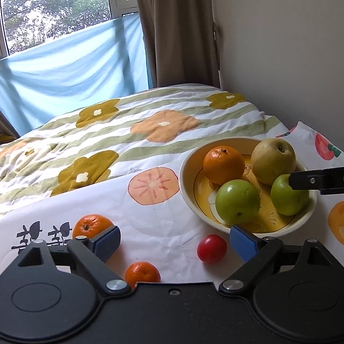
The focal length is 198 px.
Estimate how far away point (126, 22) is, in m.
1.05
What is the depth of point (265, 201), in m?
0.26
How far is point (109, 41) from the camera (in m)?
1.12
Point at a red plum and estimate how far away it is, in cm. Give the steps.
Position in the image: (211, 249)
Edges: (200, 260), (223, 238)
Size in the image = sqrt((223 - 200)^2 + (260 - 238)^2) = 32 px
Real size: about 3.5 cm
Depth = focal length * real size / size in the image = 198 * 3.5 / 32 = 21.7 cm
